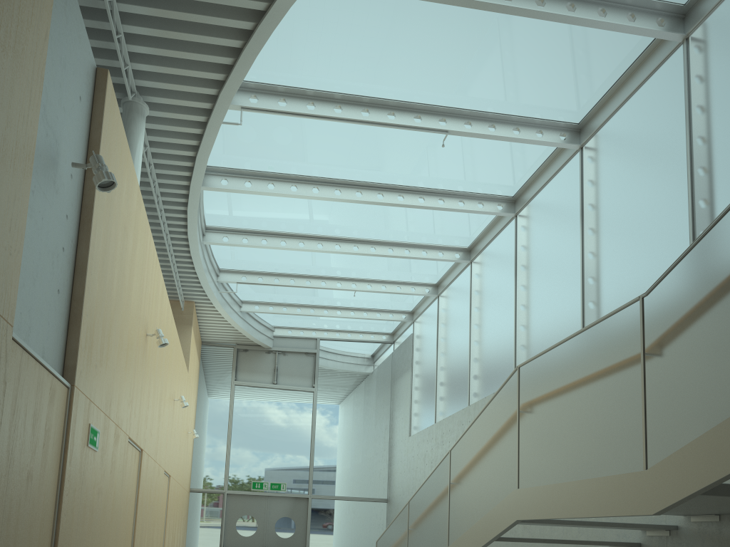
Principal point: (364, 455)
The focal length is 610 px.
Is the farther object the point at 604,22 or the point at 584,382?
the point at 604,22

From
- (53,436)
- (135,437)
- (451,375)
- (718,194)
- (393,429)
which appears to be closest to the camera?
(53,436)

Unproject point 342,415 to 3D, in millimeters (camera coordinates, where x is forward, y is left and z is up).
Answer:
(14975, 555, 966)

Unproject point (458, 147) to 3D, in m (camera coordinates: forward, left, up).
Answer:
(7.53, -1.17, 3.83)

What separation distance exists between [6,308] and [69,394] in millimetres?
1143

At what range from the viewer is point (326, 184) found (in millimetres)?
8252

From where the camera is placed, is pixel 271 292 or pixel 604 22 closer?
pixel 604 22

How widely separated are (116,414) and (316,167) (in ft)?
15.7

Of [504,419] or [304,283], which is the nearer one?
[504,419]

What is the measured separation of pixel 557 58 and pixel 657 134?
127cm

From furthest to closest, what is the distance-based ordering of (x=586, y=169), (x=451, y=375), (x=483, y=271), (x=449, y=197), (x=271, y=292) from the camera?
(x=271, y=292) → (x=451, y=375) → (x=483, y=271) → (x=449, y=197) → (x=586, y=169)

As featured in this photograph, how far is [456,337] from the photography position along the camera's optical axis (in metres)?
11.0

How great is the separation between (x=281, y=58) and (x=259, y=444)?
940 centimetres

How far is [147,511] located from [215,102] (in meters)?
4.40

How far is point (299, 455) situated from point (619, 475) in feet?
37.8

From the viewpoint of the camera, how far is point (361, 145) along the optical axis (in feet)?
24.4

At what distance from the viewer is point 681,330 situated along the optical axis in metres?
3.13

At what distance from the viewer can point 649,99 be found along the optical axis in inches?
237

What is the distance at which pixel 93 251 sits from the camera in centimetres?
379

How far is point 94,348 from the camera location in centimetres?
398

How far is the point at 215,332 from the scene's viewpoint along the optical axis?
1364 cm

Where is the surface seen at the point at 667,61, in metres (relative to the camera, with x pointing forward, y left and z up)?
(5.79, -2.90, 3.76)

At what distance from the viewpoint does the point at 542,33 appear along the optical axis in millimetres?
5738
